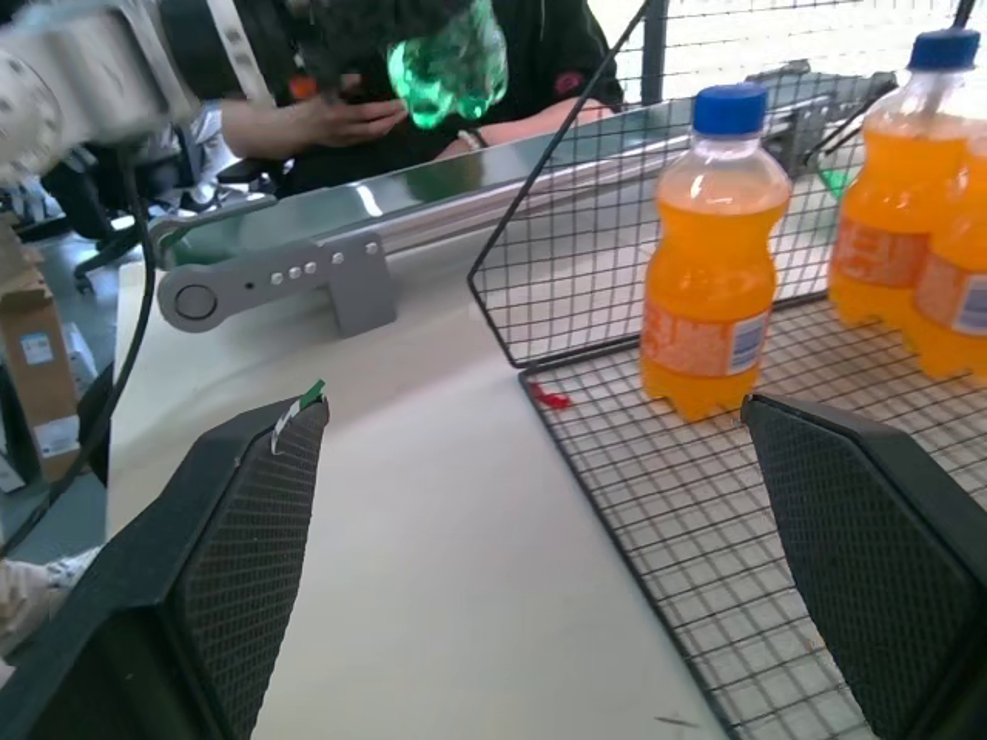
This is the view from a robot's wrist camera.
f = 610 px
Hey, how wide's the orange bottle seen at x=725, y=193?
2.0 inches
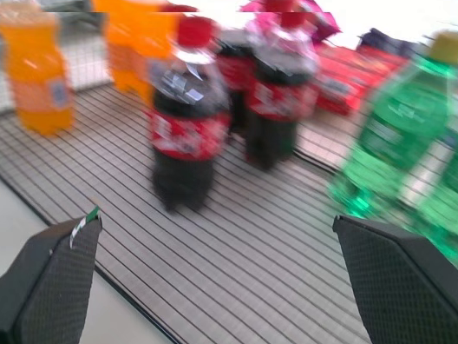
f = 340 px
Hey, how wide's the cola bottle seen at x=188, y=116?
2.4 inches
